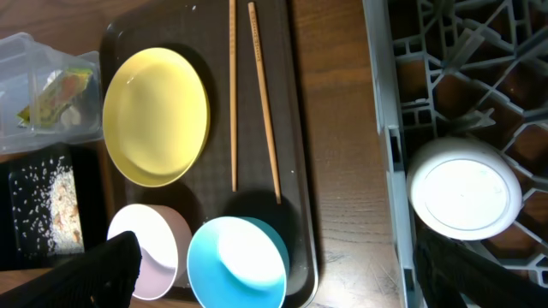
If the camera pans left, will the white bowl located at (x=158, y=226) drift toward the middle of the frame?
yes
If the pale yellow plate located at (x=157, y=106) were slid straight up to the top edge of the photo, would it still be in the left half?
yes
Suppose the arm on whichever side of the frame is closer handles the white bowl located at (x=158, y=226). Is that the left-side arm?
yes
